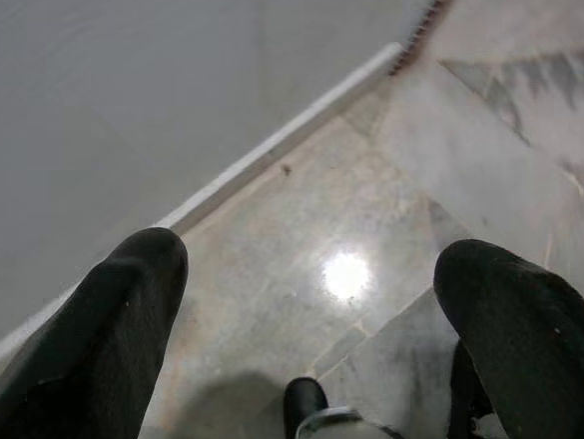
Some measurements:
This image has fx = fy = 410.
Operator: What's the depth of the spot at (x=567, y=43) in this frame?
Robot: 0.813 metres.
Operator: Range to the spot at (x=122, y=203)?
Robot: 0.430 metres.
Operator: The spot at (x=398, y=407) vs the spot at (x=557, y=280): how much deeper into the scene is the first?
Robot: 0.555 metres.
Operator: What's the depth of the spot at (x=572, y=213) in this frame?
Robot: 0.718 metres.
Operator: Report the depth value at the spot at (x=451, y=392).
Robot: 0.639 metres.
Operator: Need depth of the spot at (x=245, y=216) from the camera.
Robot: 0.670 metres.
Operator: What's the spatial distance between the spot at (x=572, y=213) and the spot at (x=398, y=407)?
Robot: 0.457 metres.
